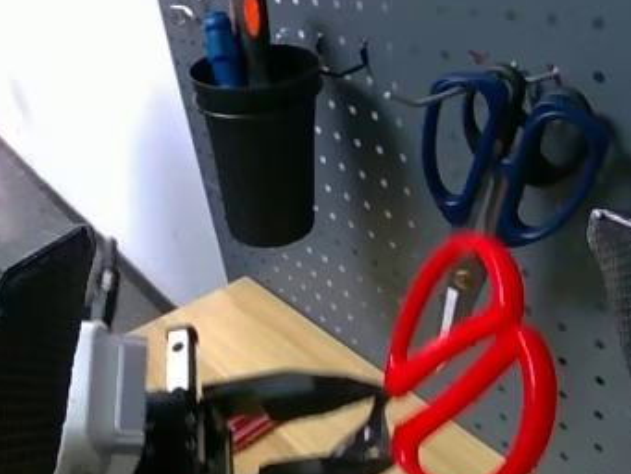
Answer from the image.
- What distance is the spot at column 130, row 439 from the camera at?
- approximately 0.27 m
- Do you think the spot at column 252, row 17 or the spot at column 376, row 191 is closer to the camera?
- the spot at column 252, row 17
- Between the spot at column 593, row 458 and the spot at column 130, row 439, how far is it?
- approximately 0.31 m
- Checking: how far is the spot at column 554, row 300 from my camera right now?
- approximately 0.43 m
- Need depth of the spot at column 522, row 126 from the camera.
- approximately 0.34 m
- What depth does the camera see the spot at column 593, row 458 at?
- approximately 0.46 m
